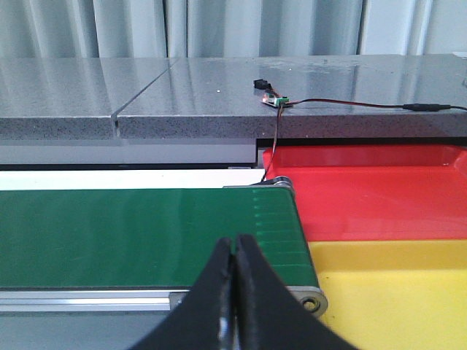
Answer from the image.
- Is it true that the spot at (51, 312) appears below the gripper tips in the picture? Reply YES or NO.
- YES.
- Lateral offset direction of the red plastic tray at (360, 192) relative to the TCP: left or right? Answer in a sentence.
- Relative to the end effector, the red plastic tray at (360, 192) falls on the right.
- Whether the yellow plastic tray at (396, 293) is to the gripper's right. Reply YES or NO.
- YES
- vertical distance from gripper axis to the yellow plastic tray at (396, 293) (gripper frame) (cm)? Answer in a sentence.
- In the wrist view, the vertical jog that puts the tool tip in line with the yellow plastic tray at (396, 293) is 16.3 centimetres down.
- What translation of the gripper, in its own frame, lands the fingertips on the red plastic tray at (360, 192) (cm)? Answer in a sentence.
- Using the gripper's own axes, the move from the fingertips to the red plastic tray at (360, 192) is 18.1 centimetres right, 14.8 centimetres down and 37.9 centimetres forward.
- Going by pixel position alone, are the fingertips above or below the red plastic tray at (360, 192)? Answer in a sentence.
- In the picture, the fingertips are below the red plastic tray at (360, 192).
